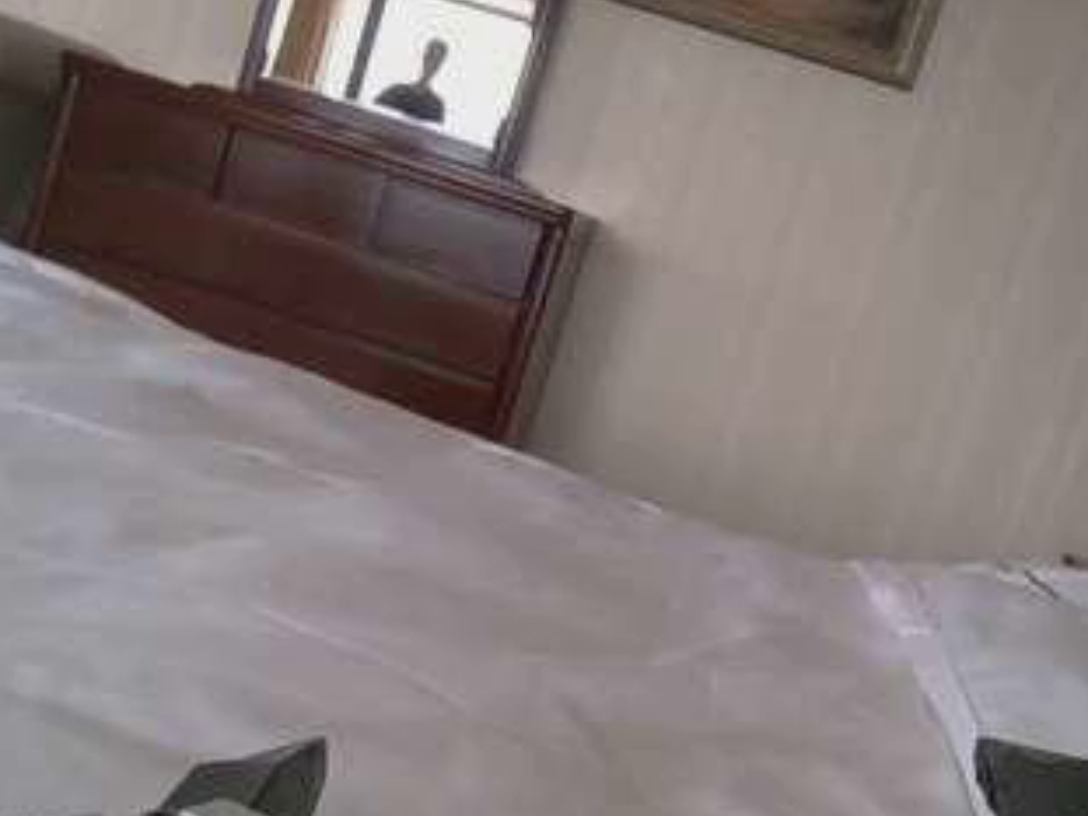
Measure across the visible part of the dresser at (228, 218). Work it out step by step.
True span ≈ 115.7 cm
Opposite edges: (50, 159), (551, 326)
Apparent span = √((551 - 50)² + (326 - 159)²) = 528 px
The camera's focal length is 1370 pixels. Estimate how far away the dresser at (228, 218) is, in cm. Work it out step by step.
Depth = focal length · true span / apparent span = 1370 · 115.7 / 528 = 300.2 cm
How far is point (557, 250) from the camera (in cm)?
291.2
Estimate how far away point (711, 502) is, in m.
3.421
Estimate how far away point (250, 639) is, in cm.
65.2
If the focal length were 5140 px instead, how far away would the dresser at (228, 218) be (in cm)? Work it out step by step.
Depth = focal length · true span / apparent span = 5140 · 115.7 / 528 = 1126.3 cm
